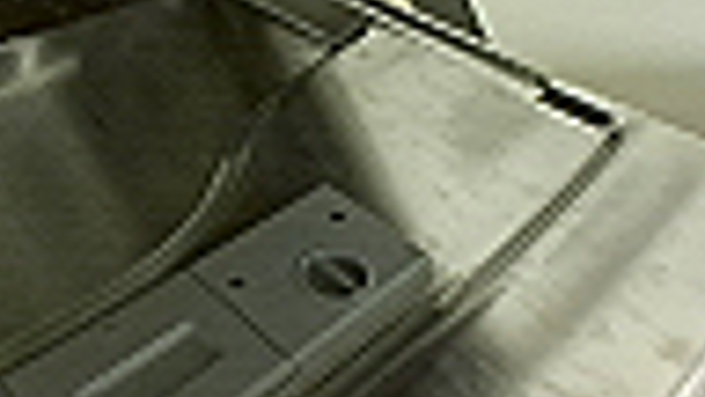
I'm trying to tell which is farther from the camera, the surface at (363, 25) or the surface at (701, 77). The surface at (701, 77)
Where along the depth axis is the surface at (503, 106), counting from the camera? 45.7 cm
Need depth of the surface at (635, 297) from the camera. 32.7 cm
The surface at (378, 113) is less than 70 cm from camera, true? Yes
What's the z-distance of the surface at (561, 363) from the camera? 29.5 cm
